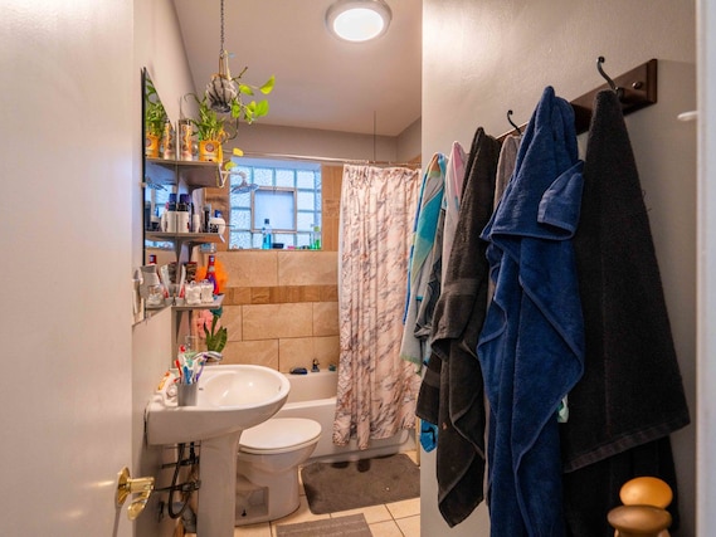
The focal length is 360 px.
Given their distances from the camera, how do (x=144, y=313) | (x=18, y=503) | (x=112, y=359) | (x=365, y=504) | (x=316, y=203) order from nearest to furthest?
1. (x=18, y=503)
2. (x=112, y=359)
3. (x=144, y=313)
4. (x=365, y=504)
5. (x=316, y=203)

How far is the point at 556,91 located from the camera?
0.88 metres

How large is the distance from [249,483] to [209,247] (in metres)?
1.52

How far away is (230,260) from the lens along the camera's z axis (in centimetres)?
298

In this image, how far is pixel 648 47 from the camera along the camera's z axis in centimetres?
68

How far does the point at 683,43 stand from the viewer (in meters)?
0.63

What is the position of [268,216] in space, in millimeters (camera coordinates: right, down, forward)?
(-866, -495, 3410)

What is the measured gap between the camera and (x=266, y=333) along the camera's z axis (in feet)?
10.0

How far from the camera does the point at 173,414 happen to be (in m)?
1.24

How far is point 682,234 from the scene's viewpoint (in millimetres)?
639

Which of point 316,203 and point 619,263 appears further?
point 316,203

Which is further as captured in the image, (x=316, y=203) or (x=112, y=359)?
(x=316, y=203)

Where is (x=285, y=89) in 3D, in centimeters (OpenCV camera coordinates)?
(-55, -133, 264)

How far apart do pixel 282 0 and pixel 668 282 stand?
1978 millimetres

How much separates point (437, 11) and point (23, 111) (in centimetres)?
142

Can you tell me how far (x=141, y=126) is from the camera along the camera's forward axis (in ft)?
4.02

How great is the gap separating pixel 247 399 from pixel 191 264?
76 cm

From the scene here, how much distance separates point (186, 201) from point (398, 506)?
81.4 inches

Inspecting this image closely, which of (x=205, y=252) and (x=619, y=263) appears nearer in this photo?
(x=619, y=263)

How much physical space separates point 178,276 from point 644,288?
1719 mm

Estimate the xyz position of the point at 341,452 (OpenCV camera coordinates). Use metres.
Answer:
(-0.13, 1.34, 2.62)

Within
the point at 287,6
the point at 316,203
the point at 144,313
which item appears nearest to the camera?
the point at 144,313

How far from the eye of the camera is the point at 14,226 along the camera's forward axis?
35 centimetres
